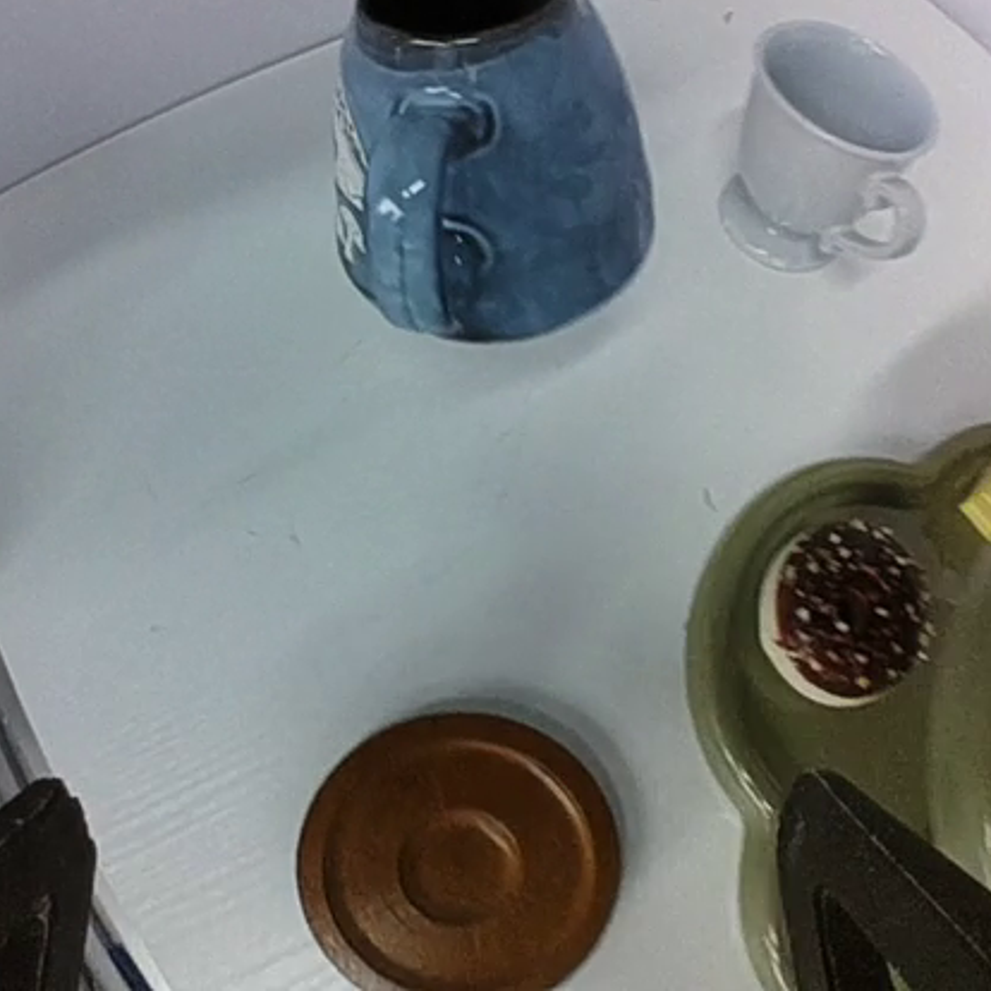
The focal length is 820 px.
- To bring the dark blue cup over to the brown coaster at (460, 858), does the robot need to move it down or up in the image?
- Down
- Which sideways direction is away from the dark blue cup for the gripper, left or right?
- Left
